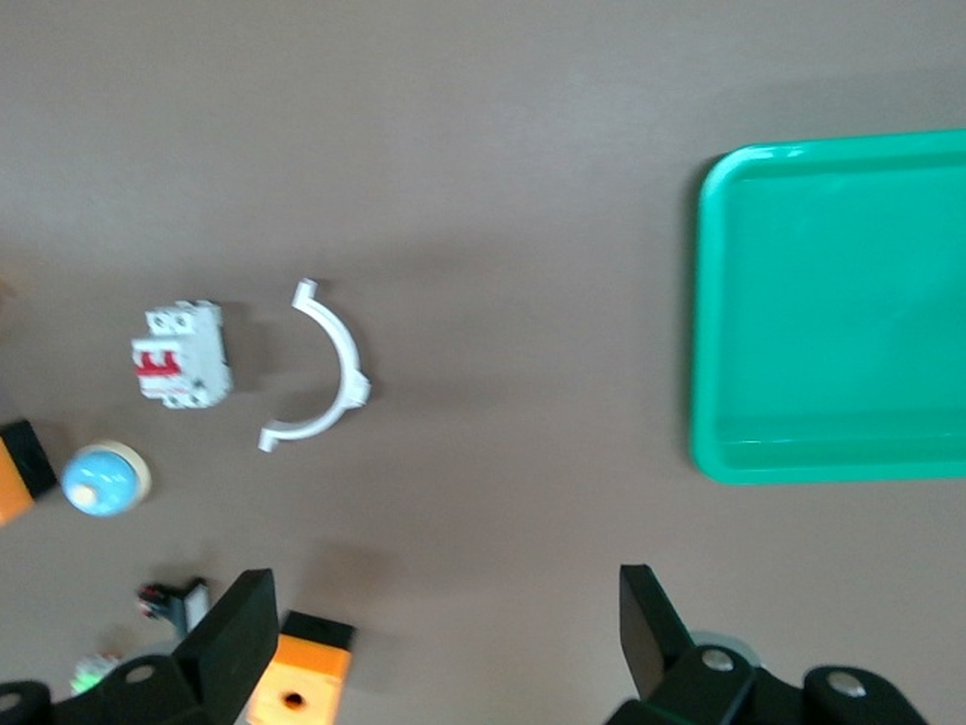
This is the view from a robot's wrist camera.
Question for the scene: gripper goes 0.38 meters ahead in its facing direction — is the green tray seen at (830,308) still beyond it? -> no
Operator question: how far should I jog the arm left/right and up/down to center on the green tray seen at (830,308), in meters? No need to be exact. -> Shift it 0.29 meters right and 0.07 meters up.
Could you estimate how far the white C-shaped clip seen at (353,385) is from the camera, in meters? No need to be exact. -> Approximately 0.48 meters.
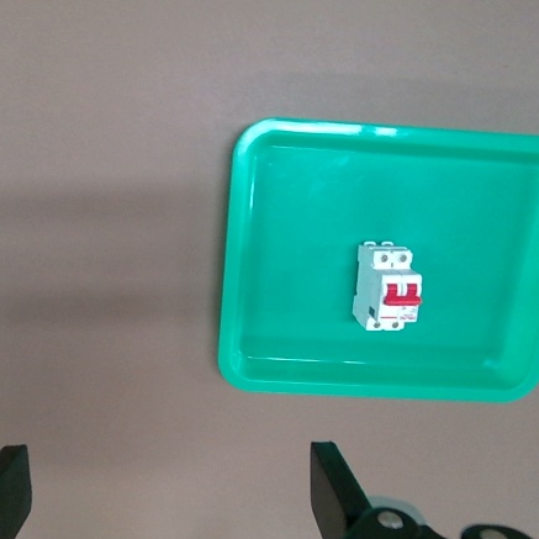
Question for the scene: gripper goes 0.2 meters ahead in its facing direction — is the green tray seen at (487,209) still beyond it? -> yes
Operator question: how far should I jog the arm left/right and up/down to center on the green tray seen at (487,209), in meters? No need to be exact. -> Shift it 0.29 meters right and 0.09 meters up.
